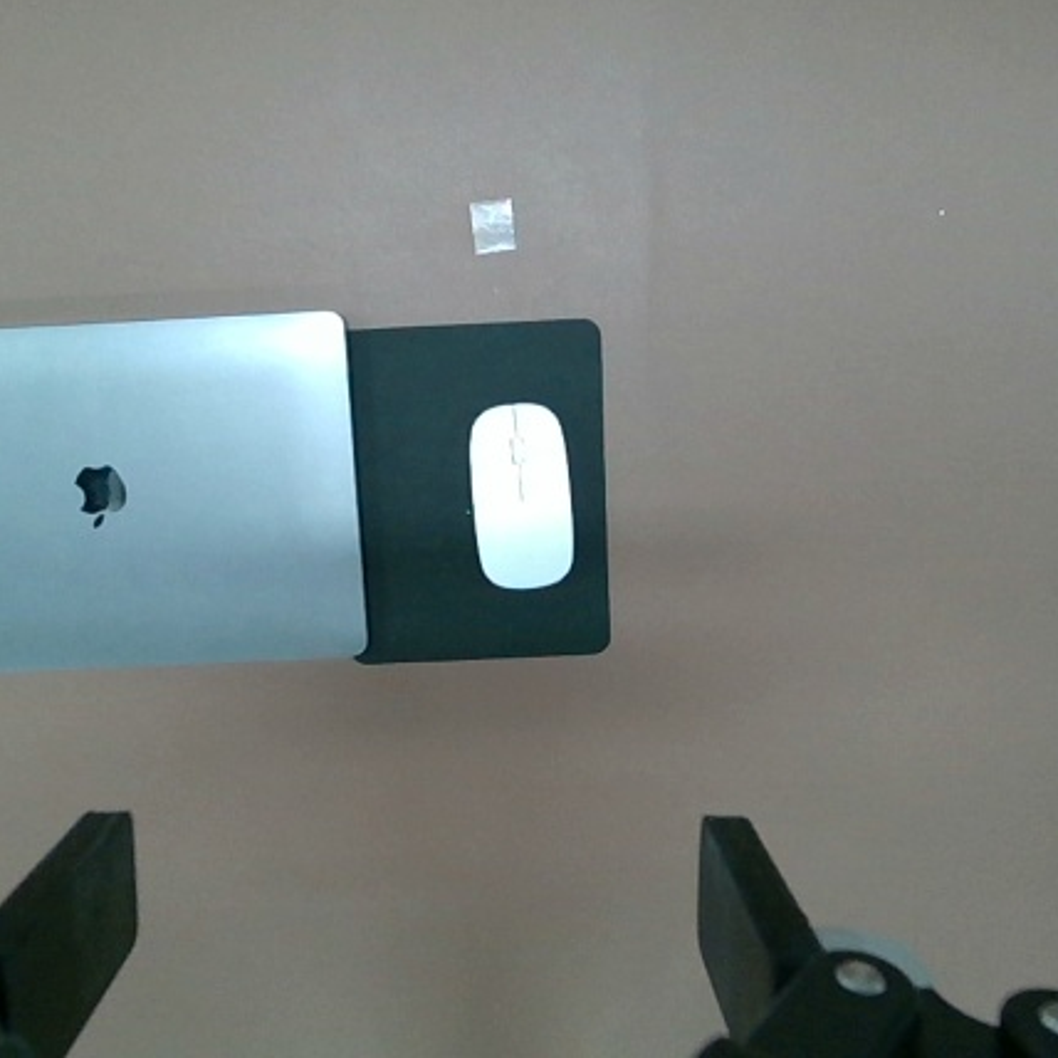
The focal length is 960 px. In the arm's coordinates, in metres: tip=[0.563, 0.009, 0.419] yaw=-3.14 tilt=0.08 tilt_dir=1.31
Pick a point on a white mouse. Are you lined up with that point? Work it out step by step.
White mouse: pixel (517, 441)
Spot straight below the gripper: (476, 465)
Offset right in the picture: about 0.025 m
Offset up in the picture: about 0.014 m
Picture right, in the arm's axes = (cos(yaw), sin(yaw)) = (cos(-3.14), sin(-3.14)) = (-1.000, -0.002)
Picture up, in the arm's axes = (-sin(yaw), cos(yaw)) = (0.002, -1.000)
Move = offset right * picture right + offset up * picture up = 0.025 * (-1.000, -0.002) + 0.014 * (0.002, -1.000) = (-0.025, -0.014) m
New position = tip + move = (0.563, 0.009) + (-0.025, -0.014) = (0.538, -0.005) m
Distance to move = sqrt((-0.025)^2 + (-0.014)^2) = 0.029 m
Lined up (within 0.02 m)? 0.029 >= 0.02, so no
